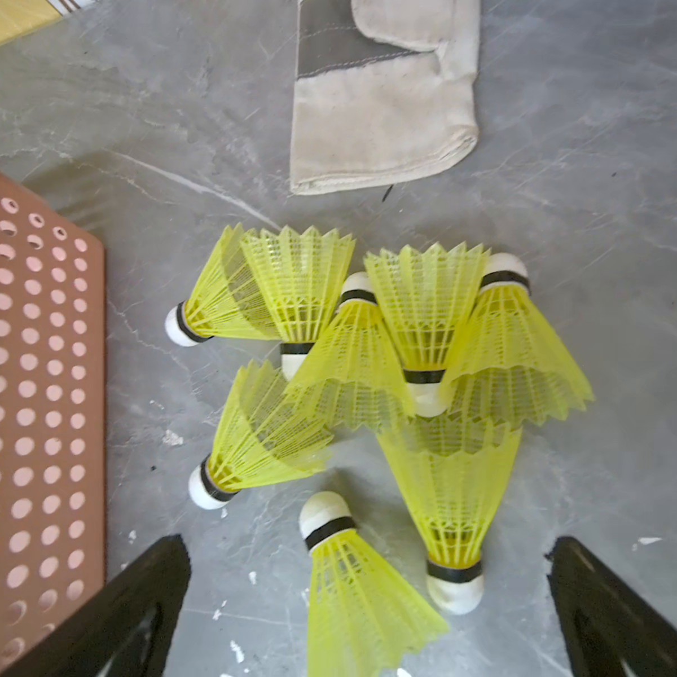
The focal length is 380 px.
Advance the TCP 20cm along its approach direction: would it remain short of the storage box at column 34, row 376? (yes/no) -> No
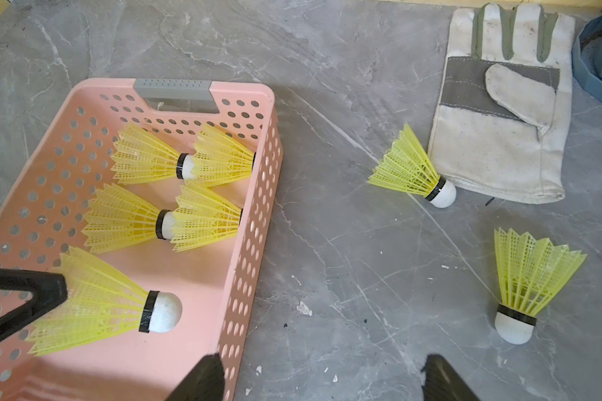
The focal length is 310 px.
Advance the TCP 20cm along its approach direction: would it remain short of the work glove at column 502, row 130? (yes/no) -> Yes
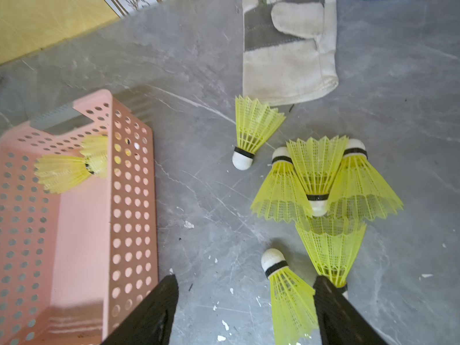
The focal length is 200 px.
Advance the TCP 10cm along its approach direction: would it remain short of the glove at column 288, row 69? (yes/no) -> Yes
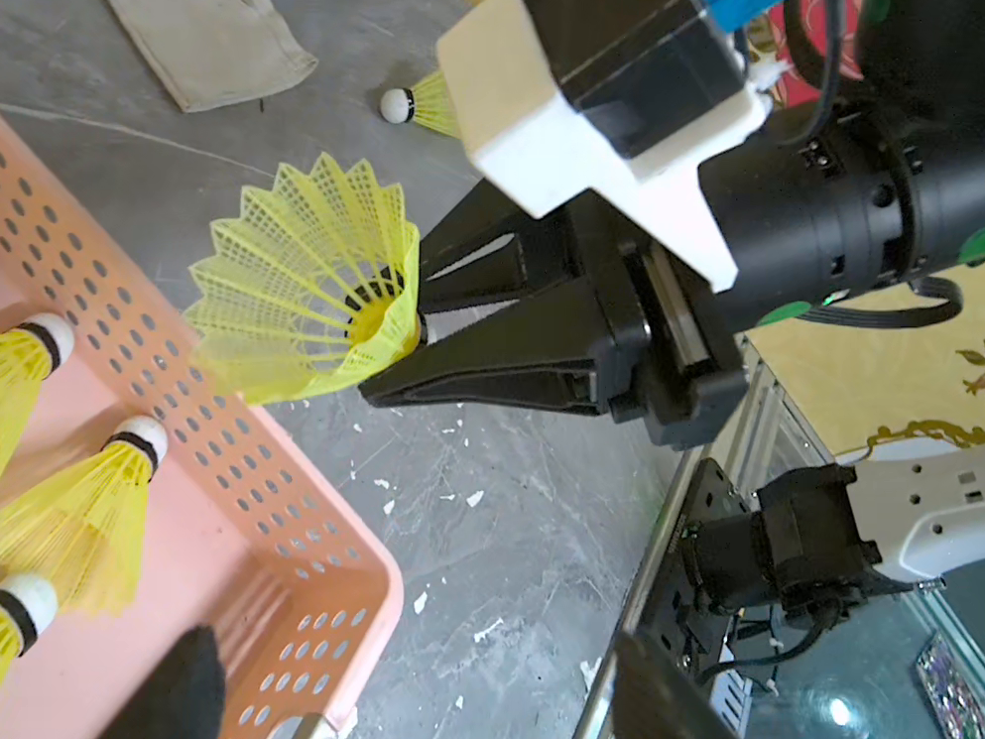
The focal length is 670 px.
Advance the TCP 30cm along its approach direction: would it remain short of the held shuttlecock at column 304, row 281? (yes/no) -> No
